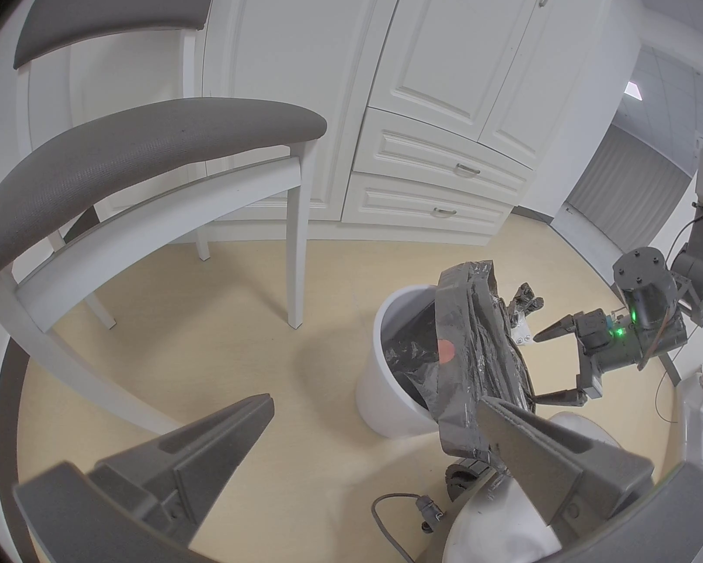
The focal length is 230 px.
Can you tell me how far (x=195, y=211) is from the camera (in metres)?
0.180

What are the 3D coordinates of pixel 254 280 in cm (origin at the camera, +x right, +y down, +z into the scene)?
(-27.2, -0.3, 61.2)

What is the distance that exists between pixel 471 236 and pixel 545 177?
136.7 centimetres

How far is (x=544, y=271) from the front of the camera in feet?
3.445

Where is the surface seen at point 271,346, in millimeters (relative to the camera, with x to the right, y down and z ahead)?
(-182, 145, 486)

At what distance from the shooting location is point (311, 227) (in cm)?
75.1

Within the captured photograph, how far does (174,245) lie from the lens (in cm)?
64.5

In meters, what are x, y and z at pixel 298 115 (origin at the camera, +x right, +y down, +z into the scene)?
(-0.057, -0.171, 0.202)

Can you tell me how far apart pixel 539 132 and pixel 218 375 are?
50.62 inches

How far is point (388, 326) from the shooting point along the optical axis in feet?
1.176

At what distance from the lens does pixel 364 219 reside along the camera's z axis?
0.767 metres

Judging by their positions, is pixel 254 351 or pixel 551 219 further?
pixel 551 219

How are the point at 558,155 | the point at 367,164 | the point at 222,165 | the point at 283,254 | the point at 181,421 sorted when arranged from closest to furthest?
the point at 181,421
the point at 222,165
the point at 367,164
the point at 283,254
the point at 558,155

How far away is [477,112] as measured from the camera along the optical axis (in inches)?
21.13

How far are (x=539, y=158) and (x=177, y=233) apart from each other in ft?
3.861

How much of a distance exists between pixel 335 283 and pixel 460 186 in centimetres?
56.2

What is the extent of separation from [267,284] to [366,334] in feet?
0.999

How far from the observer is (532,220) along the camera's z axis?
1.733 meters

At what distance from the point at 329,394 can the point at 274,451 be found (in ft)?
0.506

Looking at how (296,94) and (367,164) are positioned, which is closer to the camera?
(296,94)

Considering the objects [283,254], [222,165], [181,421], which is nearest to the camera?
[181,421]

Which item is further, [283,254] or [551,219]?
[551,219]

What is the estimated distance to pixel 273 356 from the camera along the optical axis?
47.1 centimetres
